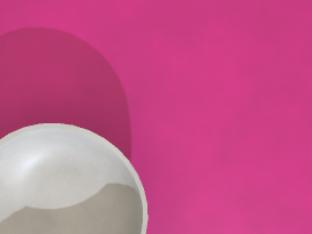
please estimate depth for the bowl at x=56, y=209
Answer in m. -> roughly 0.244 m
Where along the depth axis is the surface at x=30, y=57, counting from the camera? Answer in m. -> roughly 0.243 m
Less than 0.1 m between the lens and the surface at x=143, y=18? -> no
